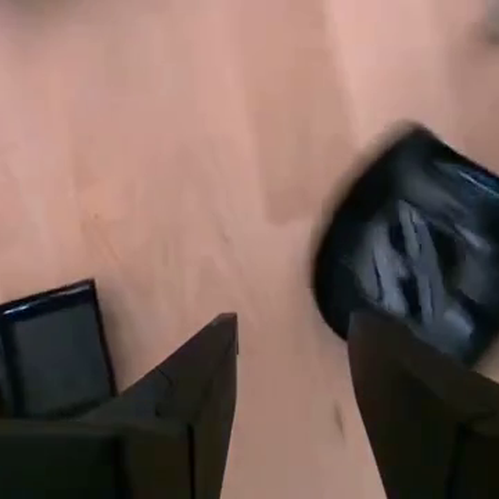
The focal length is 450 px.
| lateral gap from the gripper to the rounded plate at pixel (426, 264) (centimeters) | 6 right |
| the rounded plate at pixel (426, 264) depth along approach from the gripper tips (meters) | 0.08 |
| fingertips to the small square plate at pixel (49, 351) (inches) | 6 |
